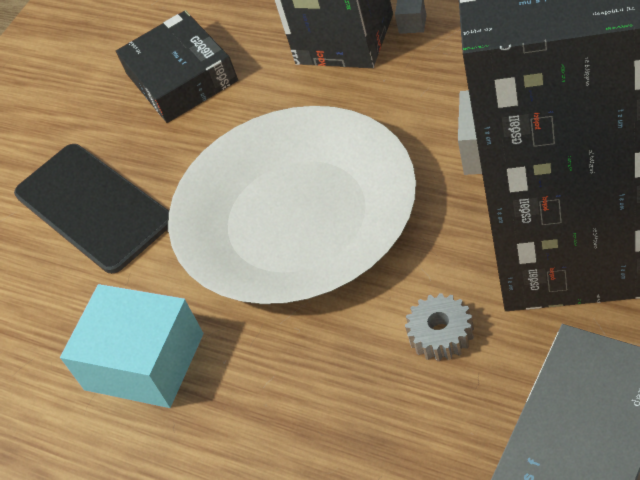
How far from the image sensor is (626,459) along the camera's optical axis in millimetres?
598

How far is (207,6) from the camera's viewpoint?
3.447ft

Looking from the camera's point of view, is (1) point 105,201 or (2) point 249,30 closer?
(1) point 105,201

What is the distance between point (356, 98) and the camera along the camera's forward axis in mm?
935

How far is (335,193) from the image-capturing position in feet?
2.858

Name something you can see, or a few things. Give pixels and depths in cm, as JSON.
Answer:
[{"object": "block", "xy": [133, 345], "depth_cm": 77.3}]

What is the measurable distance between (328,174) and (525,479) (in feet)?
1.141

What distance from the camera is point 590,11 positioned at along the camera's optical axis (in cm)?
58.9

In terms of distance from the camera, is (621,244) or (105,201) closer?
(621,244)

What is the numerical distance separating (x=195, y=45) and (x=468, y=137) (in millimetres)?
274

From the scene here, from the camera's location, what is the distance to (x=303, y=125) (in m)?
0.905

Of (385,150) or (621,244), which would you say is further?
(385,150)

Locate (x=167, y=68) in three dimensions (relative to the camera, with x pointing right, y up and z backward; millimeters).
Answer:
(-129, 145, -963)

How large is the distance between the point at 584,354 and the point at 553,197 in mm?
98

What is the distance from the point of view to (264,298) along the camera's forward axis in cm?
80.1

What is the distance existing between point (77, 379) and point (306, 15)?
1.132ft

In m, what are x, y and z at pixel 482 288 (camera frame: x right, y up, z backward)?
(0.113, -0.034, -0.793)

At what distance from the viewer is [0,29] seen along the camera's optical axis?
2.202m
